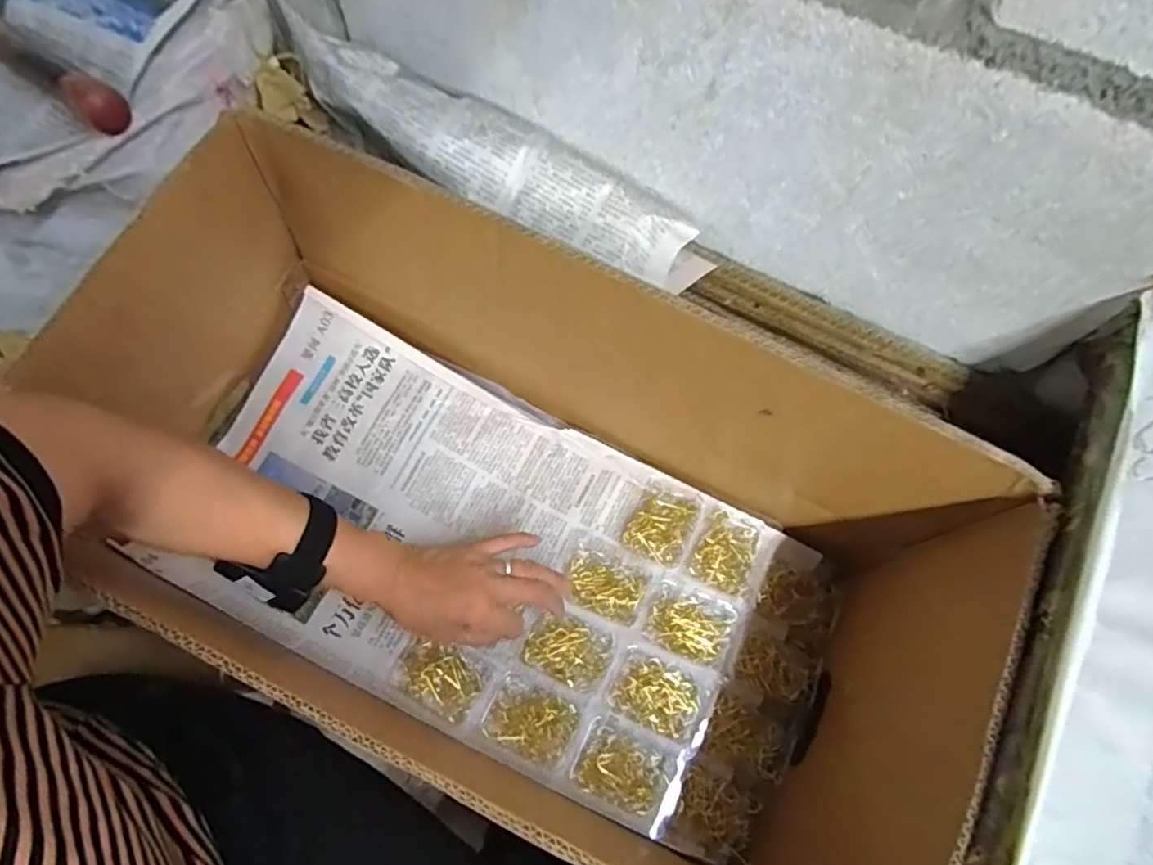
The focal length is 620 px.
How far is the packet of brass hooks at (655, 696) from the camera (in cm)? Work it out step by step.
Endpoints: (616, 676), (700, 716)
Actual size ≈ 8.0 cm
Apparent size = sqrt((700 - 616)^2 + (716 - 676)^2) = 93 px
Depth = focal length * actual size / apparent size = 620 * 8.0 / 93 = 53.3 cm
